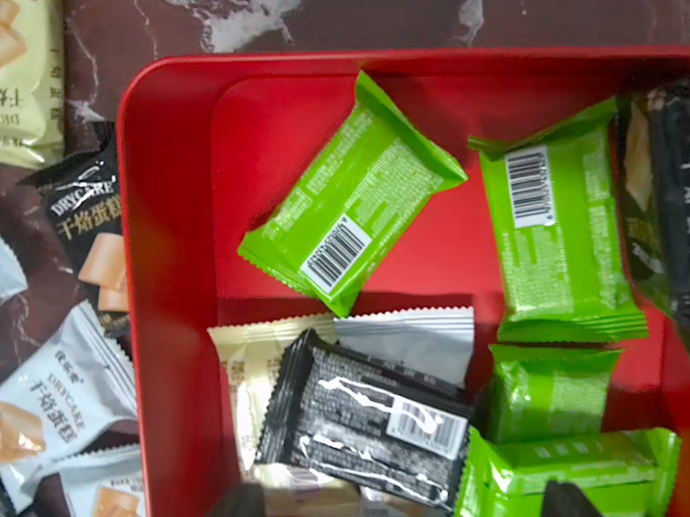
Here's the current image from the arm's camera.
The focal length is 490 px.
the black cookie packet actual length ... 3 inches
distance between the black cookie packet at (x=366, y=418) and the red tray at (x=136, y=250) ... 4 inches
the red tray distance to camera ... 6 inches
